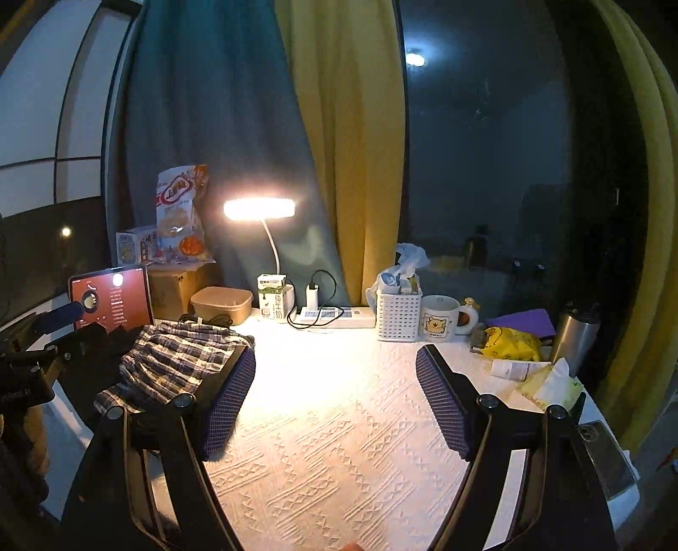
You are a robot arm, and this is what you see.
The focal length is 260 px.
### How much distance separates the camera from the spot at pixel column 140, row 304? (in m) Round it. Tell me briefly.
Close to 0.52 m.

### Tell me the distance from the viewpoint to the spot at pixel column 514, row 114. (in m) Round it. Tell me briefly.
About 0.59 m.

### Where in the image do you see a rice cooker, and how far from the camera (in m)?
I can't find the rice cooker in this picture.

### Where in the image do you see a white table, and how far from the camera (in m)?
column 339, row 445, 0.30 m

